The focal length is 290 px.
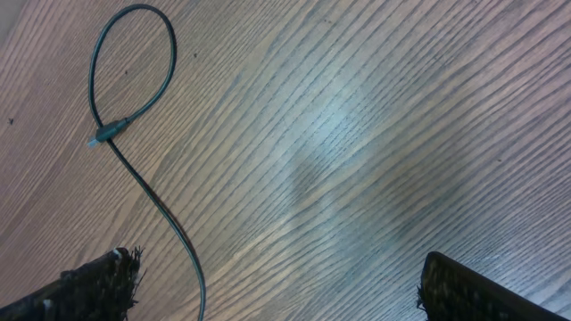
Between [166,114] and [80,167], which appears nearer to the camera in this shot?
[166,114]

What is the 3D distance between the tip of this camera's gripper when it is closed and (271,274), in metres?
0.186

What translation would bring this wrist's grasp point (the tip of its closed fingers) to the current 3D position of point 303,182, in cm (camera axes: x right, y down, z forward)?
(1.8, -1.4, 15.9)

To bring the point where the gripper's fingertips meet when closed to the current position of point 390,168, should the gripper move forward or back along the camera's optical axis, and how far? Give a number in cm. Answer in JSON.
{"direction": "forward", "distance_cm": 13.9}

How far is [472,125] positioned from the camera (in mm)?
216

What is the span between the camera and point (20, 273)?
35.7cm

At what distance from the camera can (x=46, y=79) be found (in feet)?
1.088

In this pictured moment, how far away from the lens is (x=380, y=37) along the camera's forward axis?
0.231 meters

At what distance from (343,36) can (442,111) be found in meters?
0.099

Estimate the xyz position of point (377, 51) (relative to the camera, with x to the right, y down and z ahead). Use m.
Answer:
(0.076, -0.087, 0.232)

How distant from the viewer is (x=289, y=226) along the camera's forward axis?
0.851 feet

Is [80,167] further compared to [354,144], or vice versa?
[80,167]

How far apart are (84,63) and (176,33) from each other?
120 mm

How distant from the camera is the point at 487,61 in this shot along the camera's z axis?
0.212 metres

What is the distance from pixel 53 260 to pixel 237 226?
0.248 meters

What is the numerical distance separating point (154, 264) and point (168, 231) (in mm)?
41

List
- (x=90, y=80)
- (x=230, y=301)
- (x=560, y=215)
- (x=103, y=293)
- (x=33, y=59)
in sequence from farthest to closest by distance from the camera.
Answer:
(x=33, y=59)
(x=90, y=80)
(x=230, y=301)
(x=560, y=215)
(x=103, y=293)

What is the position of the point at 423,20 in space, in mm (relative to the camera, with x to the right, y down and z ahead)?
(109, -108, 222)

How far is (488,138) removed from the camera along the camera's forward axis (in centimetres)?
21.4

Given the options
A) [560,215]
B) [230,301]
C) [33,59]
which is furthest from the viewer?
[33,59]

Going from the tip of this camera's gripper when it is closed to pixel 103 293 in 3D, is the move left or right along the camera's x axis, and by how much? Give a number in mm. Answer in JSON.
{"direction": "left", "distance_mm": 48}

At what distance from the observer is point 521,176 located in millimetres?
209

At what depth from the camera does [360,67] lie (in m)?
0.236

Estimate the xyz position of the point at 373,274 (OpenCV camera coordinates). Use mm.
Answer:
(76, 96, 241)

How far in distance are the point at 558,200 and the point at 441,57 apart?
132 mm

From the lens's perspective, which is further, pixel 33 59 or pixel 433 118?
pixel 33 59

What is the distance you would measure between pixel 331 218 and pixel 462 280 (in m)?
0.175
